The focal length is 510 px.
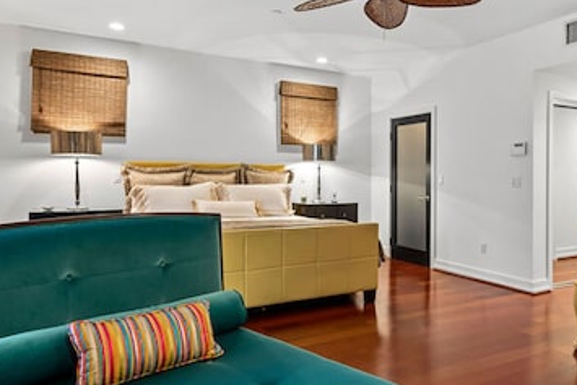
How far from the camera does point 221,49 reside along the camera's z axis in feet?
19.7

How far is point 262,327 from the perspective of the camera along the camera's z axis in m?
3.89

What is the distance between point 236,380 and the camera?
1.69 metres

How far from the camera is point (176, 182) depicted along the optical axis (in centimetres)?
586

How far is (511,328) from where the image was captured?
3631 mm

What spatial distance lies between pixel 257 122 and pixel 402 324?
350cm

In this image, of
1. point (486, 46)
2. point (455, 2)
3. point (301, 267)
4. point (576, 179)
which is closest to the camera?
point (455, 2)

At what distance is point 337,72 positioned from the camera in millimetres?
6990

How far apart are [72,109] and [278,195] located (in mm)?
2289

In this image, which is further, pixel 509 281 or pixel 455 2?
pixel 509 281

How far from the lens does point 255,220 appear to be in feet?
16.5

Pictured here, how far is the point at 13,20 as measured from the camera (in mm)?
5215

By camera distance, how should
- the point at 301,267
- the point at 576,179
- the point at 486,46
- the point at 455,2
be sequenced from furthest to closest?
the point at 576,179
the point at 486,46
the point at 301,267
the point at 455,2

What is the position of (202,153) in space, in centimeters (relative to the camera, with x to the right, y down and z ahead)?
(-99, -47, 625)

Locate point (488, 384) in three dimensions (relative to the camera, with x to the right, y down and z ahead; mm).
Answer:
(1092, 1044, 2693)

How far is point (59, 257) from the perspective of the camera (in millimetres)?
1878

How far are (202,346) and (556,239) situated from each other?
225 inches

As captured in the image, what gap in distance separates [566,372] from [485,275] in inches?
97.6

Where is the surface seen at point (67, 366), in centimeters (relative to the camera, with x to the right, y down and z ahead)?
(-68, 54, 172)

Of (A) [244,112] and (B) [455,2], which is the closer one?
(B) [455,2]

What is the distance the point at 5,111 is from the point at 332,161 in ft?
12.0

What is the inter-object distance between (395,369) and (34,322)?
6.38 feet

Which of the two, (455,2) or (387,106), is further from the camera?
(387,106)
